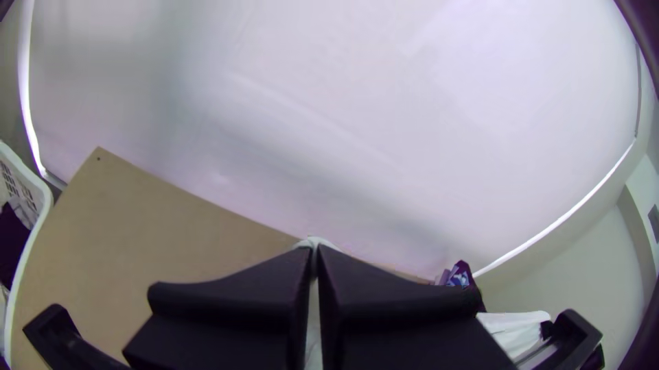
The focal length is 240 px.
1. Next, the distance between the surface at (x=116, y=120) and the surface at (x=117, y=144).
Around 7.1 cm.
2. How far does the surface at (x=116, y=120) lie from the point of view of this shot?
Around 34.1 cm.
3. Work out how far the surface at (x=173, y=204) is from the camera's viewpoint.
Around 37.0 cm.
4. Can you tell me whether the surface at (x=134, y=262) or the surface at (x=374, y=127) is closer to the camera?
The surface at (x=134, y=262).
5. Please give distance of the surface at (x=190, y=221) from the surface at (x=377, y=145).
Around 35.8 cm.
